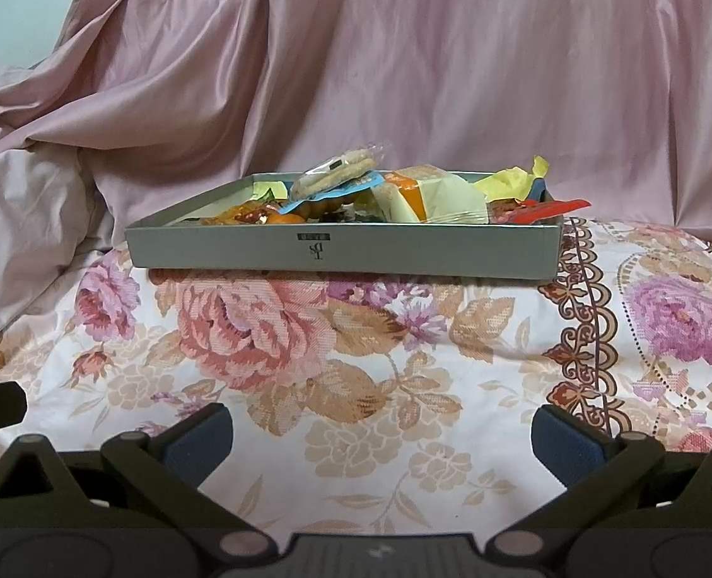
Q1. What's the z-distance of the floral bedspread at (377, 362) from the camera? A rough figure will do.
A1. 33 cm

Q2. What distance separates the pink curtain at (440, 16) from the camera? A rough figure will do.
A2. 52 cm

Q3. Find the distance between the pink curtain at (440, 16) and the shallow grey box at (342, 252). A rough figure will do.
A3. 40 cm

